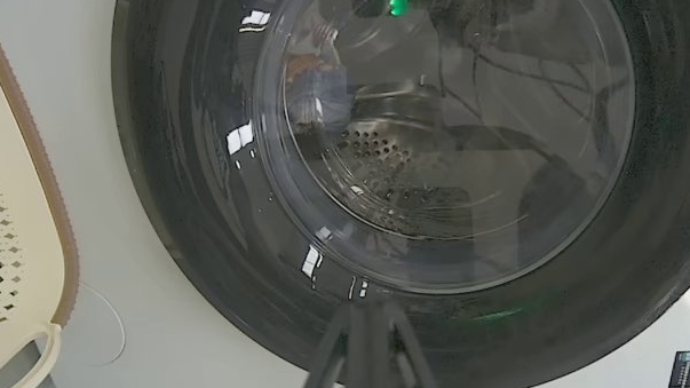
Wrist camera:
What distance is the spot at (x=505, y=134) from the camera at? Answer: about 44.6 cm
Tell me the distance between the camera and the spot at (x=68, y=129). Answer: about 48.7 cm
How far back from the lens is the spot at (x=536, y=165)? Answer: about 44.6 cm
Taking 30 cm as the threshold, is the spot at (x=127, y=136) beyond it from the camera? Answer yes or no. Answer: yes
